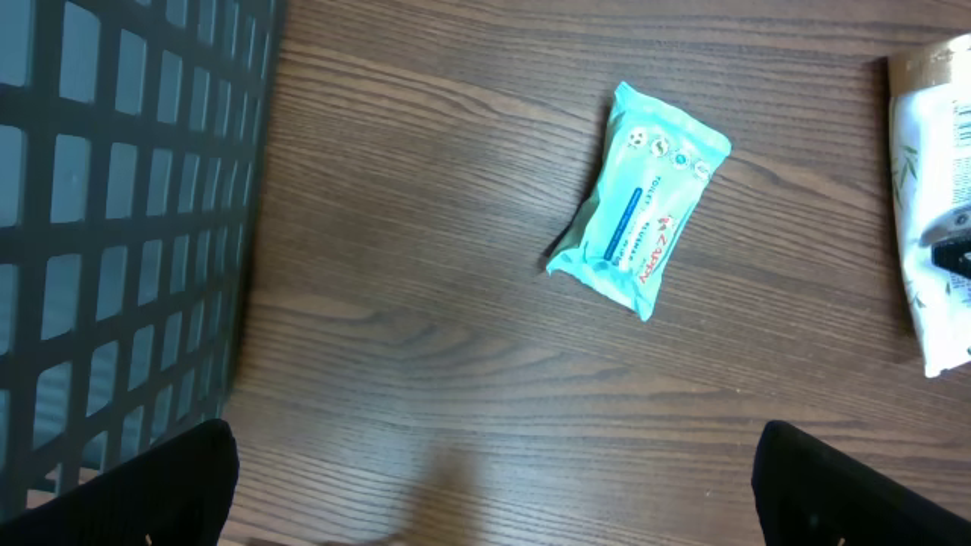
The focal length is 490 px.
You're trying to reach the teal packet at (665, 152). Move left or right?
right
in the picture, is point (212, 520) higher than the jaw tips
no
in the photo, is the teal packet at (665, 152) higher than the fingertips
yes
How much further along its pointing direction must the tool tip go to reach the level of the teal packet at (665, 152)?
23.4 cm
